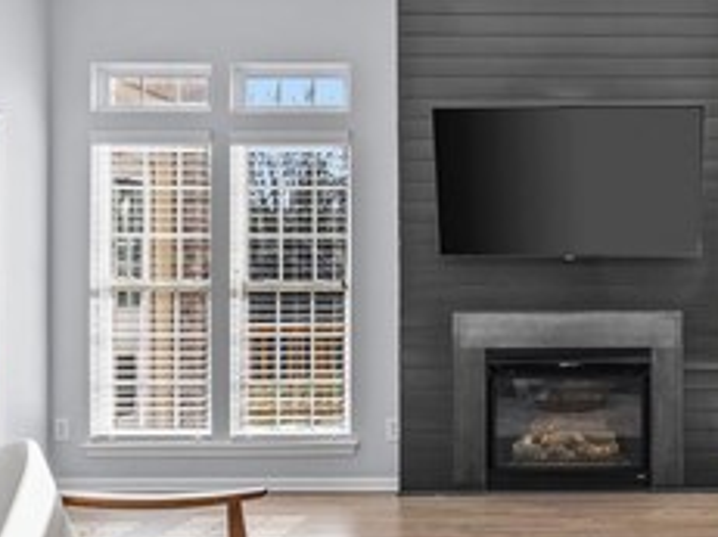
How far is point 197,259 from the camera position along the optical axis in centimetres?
642

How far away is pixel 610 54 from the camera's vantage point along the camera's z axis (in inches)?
228

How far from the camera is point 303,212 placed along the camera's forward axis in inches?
247

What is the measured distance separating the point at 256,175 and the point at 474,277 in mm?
1411

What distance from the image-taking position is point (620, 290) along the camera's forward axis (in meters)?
5.79

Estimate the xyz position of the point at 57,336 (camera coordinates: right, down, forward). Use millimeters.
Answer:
(-1652, 390, 6521)

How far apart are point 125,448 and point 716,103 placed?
3939 mm

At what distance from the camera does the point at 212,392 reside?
6.38 metres

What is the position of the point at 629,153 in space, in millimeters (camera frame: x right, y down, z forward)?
(1516, -652, 5641)

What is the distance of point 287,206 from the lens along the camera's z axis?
6300 millimetres

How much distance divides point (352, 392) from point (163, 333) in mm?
1164

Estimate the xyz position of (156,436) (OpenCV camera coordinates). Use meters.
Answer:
(-1.10, 0.97, 6.41)

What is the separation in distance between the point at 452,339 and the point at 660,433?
4.32 ft

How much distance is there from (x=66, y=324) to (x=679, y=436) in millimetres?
3577

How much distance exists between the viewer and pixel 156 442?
6391 mm

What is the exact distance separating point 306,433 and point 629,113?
8.62ft

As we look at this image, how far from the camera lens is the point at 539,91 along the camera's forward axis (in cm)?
589

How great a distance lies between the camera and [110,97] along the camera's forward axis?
21.5 ft
